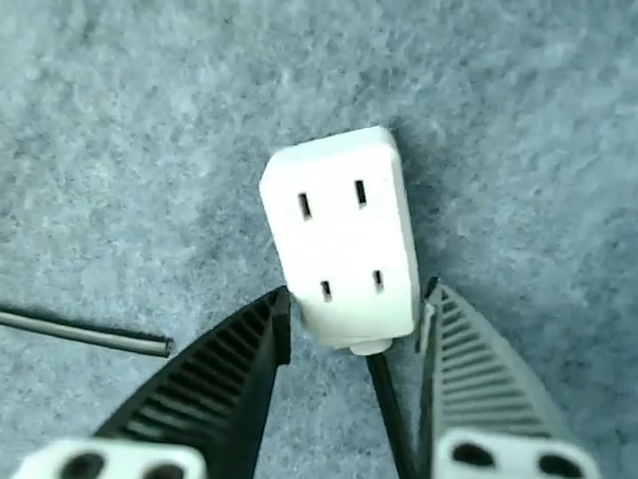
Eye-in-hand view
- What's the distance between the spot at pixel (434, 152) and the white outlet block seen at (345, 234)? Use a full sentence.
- In the real scene, the spot at pixel (434, 152) and the white outlet block seen at (345, 234) are separated by 3.1cm, point to point.
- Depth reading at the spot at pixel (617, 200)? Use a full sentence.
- The z-distance from the camera to the spot at pixel (617, 200) is 11.8cm.
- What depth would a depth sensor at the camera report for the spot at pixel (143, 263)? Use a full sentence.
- From the look of it, the spot at pixel (143, 263) is 13.7cm from the camera.
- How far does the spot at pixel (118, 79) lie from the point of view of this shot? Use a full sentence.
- Along the camera's viewing axis, the spot at pixel (118, 79) is 12.1cm out.
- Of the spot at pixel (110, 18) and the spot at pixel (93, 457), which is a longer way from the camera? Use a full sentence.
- Of the spot at pixel (110, 18) and the spot at pixel (93, 457), the one sitting further away is the spot at pixel (110, 18).
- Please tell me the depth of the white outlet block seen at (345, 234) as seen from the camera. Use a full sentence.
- The range from the camera to the white outlet block seen at (345, 234) is 11.1cm.
